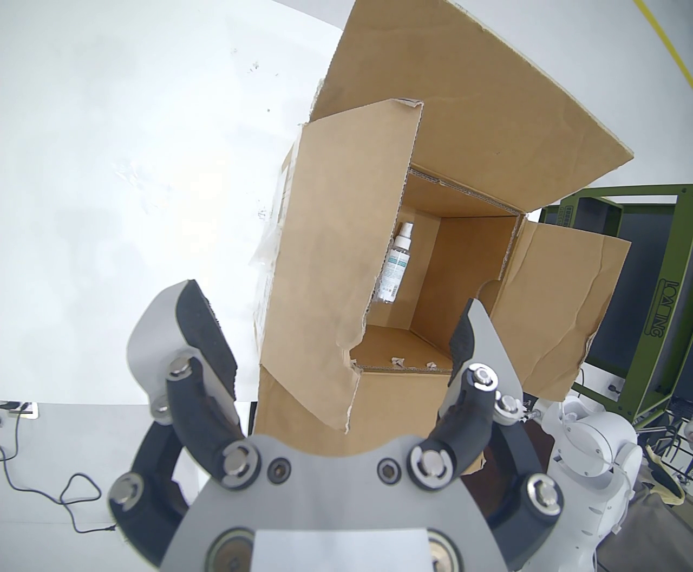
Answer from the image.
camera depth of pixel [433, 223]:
48.4 cm
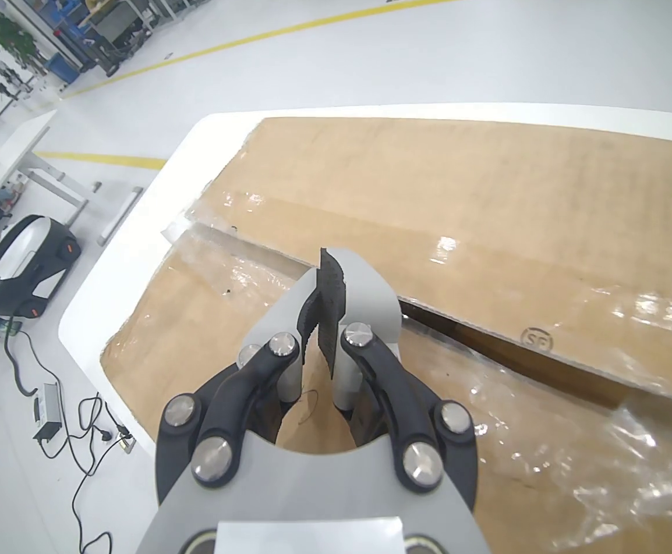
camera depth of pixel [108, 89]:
312.9 cm
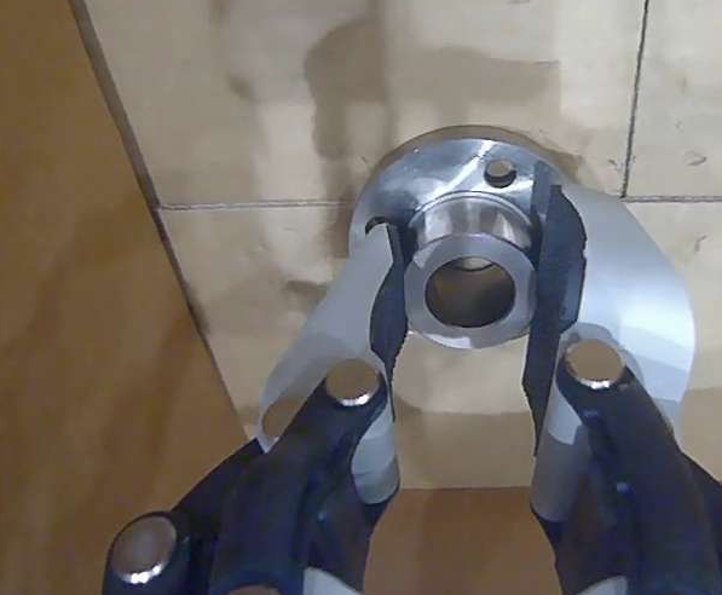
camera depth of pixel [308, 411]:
9.3 cm
